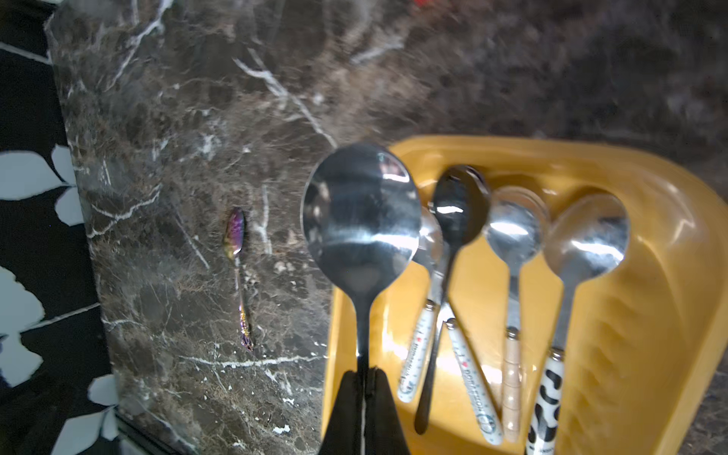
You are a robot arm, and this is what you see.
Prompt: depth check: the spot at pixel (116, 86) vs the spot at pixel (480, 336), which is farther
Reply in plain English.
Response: The spot at pixel (116, 86) is farther.

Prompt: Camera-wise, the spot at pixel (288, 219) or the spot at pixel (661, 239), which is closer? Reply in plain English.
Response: The spot at pixel (661, 239) is closer to the camera.

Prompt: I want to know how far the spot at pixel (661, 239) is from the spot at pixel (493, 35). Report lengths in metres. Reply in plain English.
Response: They're about 0.142 m apart.

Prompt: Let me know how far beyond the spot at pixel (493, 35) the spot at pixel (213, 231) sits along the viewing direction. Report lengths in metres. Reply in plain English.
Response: The gap is 0.155 m.

